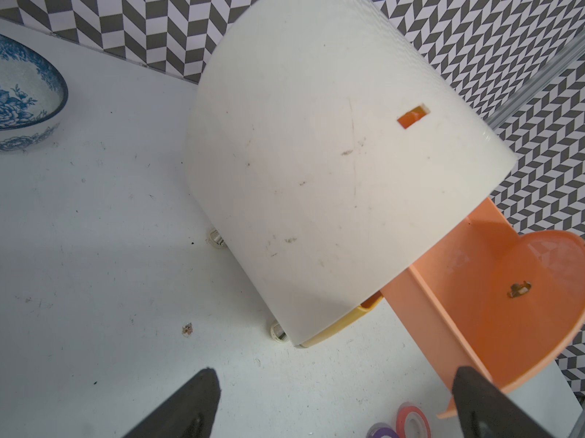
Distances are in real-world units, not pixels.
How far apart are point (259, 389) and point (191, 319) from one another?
95 millimetres

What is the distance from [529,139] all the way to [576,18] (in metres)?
0.251

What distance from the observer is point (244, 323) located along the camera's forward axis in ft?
0.890

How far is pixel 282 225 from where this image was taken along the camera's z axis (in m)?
0.153

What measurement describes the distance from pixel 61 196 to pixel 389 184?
1.018 feet

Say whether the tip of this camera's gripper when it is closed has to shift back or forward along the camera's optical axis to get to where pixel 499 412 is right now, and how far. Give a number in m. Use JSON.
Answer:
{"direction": "back", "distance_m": 0.033}

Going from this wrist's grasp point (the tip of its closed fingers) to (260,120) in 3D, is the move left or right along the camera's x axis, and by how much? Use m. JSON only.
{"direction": "left", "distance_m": 0.029}

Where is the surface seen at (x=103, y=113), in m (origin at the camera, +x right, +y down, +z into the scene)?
(-0.229, -0.120, 0.341)

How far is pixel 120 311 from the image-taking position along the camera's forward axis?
0.236 meters

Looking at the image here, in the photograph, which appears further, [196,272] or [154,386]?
[196,272]

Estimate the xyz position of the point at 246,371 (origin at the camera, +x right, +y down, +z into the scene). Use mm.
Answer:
(-46, 146, 248)

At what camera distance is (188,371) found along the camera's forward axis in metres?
0.230

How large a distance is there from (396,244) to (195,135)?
15.7 centimetres

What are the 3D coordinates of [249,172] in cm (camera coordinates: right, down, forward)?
(-2.6, -2.7, 16.3)

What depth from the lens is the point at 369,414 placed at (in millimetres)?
275

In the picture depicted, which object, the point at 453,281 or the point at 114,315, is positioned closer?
the point at 453,281

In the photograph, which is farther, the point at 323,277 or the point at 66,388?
the point at 66,388

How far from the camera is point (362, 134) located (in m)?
0.130

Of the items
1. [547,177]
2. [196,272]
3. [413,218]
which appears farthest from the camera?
[547,177]

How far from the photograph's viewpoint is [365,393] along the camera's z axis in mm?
286

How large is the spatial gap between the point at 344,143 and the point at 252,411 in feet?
0.799

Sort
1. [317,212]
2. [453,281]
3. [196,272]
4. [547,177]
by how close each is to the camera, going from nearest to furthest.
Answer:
1. [317,212]
2. [453,281]
3. [196,272]
4. [547,177]

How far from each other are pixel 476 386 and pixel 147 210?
320 mm

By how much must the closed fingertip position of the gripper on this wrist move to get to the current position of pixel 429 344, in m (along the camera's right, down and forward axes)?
(0.065, 0.010, 0.034)

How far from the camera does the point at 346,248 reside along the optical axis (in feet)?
0.424

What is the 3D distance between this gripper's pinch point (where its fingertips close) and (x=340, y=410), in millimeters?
232

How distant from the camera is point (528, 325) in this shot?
12.7 cm
